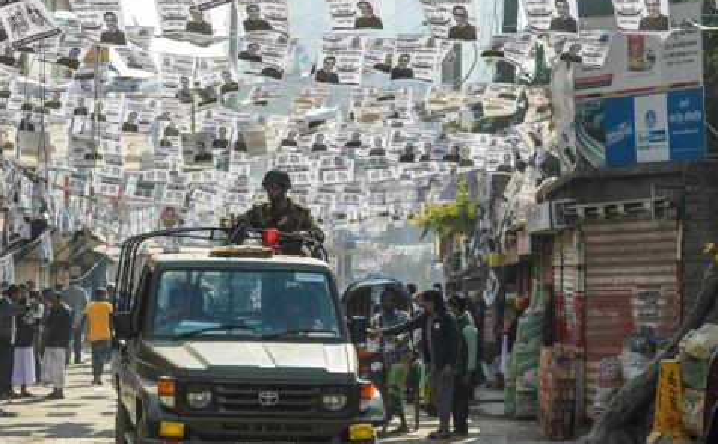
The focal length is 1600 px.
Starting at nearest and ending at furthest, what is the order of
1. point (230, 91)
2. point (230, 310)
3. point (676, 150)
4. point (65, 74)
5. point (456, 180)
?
1. point (230, 310)
2. point (676, 150)
3. point (230, 91)
4. point (65, 74)
5. point (456, 180)

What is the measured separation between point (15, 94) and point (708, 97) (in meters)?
13.0

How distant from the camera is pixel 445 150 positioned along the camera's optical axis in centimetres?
3605

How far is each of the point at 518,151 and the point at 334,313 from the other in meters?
23.2

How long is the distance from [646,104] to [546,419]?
4740 mm

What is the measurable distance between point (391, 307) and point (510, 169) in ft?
47.3

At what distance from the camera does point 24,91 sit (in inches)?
1137

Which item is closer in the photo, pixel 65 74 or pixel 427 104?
pixel 427 104

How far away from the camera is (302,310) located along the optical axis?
1319cm

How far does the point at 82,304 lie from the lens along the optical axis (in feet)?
121

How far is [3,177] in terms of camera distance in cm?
4066

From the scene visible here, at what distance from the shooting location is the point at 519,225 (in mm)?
32807

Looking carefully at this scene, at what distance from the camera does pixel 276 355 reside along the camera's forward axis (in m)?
12.4

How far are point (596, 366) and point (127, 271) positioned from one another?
966cm

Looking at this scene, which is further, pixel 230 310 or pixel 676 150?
pixel 676 150

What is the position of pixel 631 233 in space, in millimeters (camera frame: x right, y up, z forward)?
(3764, -157, 22220)

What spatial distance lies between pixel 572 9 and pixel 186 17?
476cm

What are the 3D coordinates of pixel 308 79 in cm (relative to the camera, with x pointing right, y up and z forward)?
(-100, 281, 3157)

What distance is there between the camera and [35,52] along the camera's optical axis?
2134 centimetres

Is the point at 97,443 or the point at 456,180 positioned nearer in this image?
the point at 97,443

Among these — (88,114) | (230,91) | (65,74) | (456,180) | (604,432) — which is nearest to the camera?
(604,432)

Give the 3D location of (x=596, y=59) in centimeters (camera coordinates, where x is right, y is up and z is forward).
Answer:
(317, 217, 2150)

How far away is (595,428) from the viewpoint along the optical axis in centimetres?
1794
